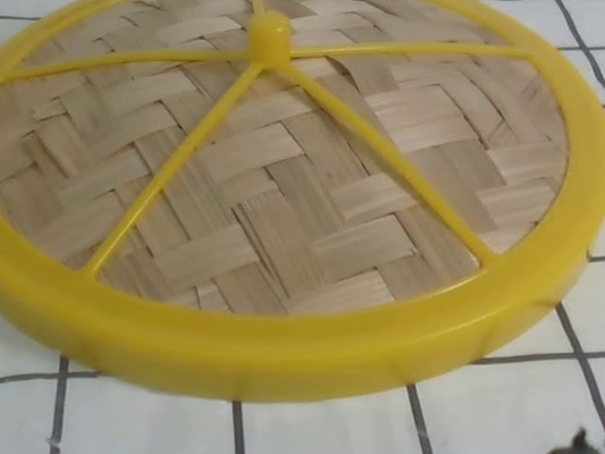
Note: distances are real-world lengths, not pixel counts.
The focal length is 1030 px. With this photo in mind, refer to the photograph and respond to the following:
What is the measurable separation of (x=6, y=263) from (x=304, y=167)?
0.297 ft

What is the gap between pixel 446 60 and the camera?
1.153ft

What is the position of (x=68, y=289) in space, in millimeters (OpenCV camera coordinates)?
(-64, 17, 277)

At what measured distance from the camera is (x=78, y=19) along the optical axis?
39.2cm

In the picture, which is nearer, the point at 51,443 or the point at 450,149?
the point at 51,443

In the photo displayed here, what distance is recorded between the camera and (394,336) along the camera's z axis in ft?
0.877

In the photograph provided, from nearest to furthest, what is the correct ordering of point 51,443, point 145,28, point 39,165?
point 51,443 < point 39,165 < point 145,28

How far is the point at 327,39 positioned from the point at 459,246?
9.9 cm

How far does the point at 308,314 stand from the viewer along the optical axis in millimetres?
271

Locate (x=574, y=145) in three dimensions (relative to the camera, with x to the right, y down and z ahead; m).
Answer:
(0.082, -0.024, 0.326)

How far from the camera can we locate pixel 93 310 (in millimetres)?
272

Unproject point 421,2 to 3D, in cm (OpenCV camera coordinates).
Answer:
(4.3, -8.3, 39.2)

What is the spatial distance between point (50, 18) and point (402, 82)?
0.146m

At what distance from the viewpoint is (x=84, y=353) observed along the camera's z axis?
277 millimetres

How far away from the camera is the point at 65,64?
13.91 inches

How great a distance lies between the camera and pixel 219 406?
270 mm

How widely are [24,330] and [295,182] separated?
3.50 inches

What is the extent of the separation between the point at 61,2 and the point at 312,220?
20.3 centimetres

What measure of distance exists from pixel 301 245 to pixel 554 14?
0.637 ft

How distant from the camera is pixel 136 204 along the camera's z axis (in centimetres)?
29.3

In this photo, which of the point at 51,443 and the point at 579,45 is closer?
the point at 51,443

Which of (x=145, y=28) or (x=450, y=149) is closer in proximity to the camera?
(x=450, y=149)

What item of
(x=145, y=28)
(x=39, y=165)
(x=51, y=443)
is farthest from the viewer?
(x=145, y=28)
